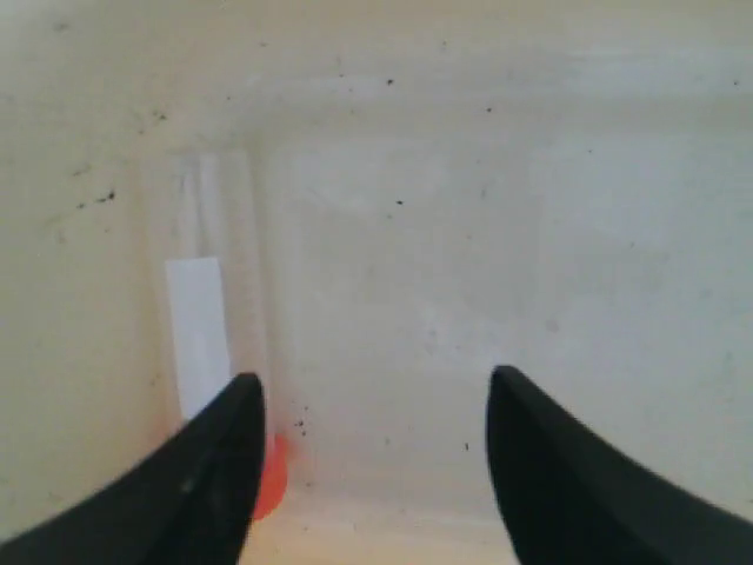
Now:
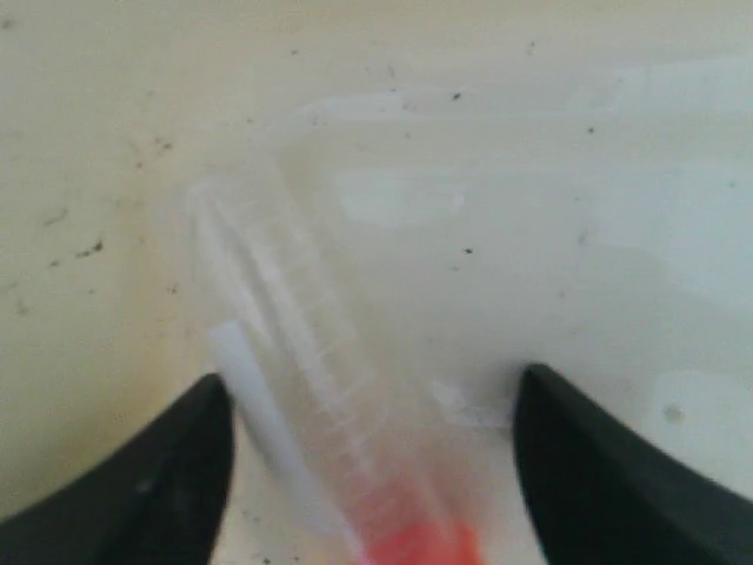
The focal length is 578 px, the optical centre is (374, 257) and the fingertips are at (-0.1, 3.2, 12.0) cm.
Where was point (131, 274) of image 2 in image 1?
[134, 218]
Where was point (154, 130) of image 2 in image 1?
[154, 104]
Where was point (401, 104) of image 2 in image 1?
[347, 87]
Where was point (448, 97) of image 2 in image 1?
[384, 82]
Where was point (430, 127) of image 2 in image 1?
[370, 105]
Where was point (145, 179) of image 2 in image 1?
[146, 143]
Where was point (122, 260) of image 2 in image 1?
[128, 207]
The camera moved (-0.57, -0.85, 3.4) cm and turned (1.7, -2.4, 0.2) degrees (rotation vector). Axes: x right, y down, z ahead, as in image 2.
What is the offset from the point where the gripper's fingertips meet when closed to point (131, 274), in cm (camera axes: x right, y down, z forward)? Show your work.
Same point in image 1: (134, 218)
Lens distortion: small
With the camera's turn undone = (134, 218) rotated by (-1.7, 2.4, -0.2) degrees = (162, 236)
Disparity in y = 236 - 274 = -38 px
Pixels from centre = 236 - 257 = -21 px
Depth = (focal length × move down - pixels from centre × move ahead) / disparity = (578 × (-0.85) - (-21) × 3.4) / (-38) = (-491.3 - (-71.4)) / (-38) = -419.9 / (-38) = 11.0 cm
Right of the camera = (x - centre x) × depth / focal length = (131 - 374) × 11.0 / 578 = -4.6 cm
Down from the camera = (y - centre y) × depth / focal length = (274 - 257) × 11.0 / 578 = 0.3 cm
Offset = (right, down, depth) - fingertips = (-4.6, 0.3, 11.0) - (-0.1, 3.2, 12.0) = (-4.5, -2.9, -1.0) cm
If I closed now, would that point be between the fingertips? no
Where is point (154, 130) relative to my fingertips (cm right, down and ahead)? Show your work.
Same point in image 1: (154, 104)
Lens distortion: small
With the camera's turn undone = (154, 104) rotated by (-1.7, 2.4, -0.2) degrees = (182, 125)
Disparity in x = 182 - 154 = 28 px
Pixels from centre = 182 - 374 = -192 px
Depth = (focal length × move right - pixels from centre × move ahead) / disparity = (578 × (-0.57) - (-192) × 3.4) / 28 = (-329.46 - (-652.8)) / 28 = 323.34 / 28 = 11.5 cm
Right of the camera = (x - centre x) × depth / focal length = (154 - 374) × 11.5 / 578 = -4.4 cm
Down from the camera = (y - centre y) × depth / focal length = (130 - 257) × 11.5 / 578 = -2.5 cm
Offset = (right, down, depth) - fingertips = (-4.4, -2.5, 11.5) - (-0.1, 3.2, 12.0) = (-4.3, -5.7, -0.5) cm
If I closed now, would that point be between the fingertips? no
